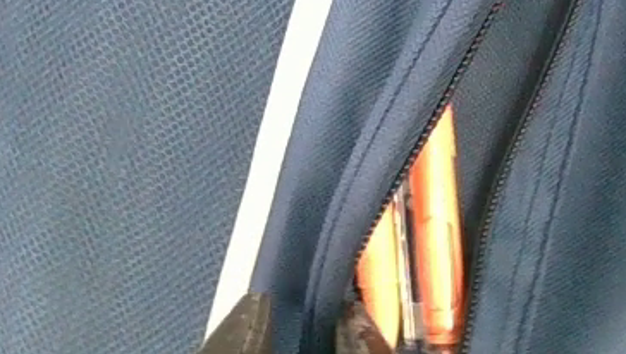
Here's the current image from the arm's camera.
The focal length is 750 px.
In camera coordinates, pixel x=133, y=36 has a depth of 19 cm.
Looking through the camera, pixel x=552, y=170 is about 16 cm away.
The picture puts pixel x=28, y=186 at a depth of 19 cm.
